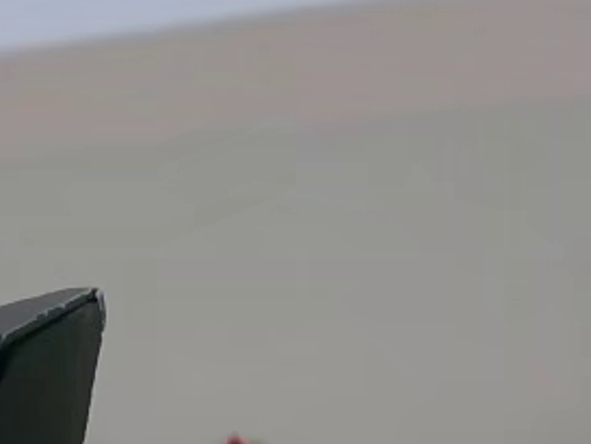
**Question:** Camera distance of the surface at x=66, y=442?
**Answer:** 90 mm

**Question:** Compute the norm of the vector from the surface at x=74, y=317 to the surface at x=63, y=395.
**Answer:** 9 mm

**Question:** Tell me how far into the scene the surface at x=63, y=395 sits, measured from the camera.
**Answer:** 89 mm

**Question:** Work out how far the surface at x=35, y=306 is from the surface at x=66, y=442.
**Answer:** 15 mm

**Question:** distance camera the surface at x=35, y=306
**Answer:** 93 mm

